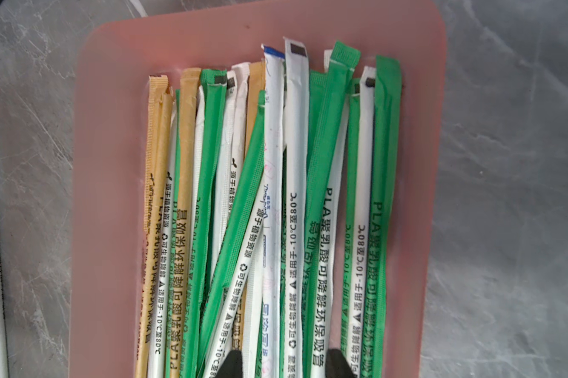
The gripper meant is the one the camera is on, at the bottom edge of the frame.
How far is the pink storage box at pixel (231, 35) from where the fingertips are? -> The fingertips are 5.8 in from the pink storage box.
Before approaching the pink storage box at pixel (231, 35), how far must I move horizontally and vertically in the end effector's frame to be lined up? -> The alignment correction needed for the pink storage box at pixel (231, 35) in the end effector's frame is 1.2 in left and 3.7 in up.
